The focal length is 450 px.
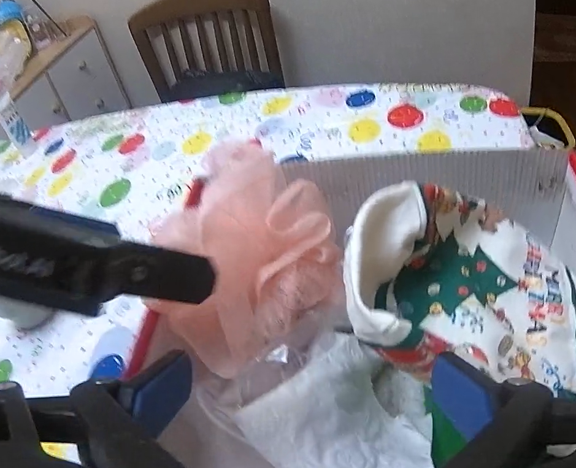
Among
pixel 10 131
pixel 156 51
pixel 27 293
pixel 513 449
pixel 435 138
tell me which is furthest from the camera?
pixel 156 51

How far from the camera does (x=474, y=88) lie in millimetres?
535

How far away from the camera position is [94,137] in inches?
26.20

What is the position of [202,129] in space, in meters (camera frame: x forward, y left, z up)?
(0.599, 0.115, 0.141)

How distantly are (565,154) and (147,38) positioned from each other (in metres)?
1.247

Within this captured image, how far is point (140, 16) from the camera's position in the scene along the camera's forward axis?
1.167m

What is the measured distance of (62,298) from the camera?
0.120 m

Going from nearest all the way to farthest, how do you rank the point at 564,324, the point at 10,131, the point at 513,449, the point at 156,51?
the point at 513,449, the point at 564,324, the point at 10,131, the point at 156,51

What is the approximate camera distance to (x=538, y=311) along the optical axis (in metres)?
0.216

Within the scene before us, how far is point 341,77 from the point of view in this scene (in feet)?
4.252

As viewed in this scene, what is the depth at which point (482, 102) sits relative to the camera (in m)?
0.511

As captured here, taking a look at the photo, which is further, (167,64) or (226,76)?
(167,64)

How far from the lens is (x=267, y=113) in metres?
0.587

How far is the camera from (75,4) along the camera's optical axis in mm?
1184

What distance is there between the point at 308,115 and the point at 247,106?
9.9 centimetres

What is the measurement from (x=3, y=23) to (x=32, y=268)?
134.5 cm

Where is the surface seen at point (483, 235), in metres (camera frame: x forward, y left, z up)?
(0.238, -0.108, 0.000)

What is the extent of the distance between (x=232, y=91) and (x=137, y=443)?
1165 millimetres

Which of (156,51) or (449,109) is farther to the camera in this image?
(156,51)

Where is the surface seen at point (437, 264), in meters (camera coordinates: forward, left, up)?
(0.232, -0.079, -0.016)

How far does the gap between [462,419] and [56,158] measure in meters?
0.713

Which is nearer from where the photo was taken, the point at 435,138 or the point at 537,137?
the point at 435,138

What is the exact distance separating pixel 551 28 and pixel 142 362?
2.826 metres
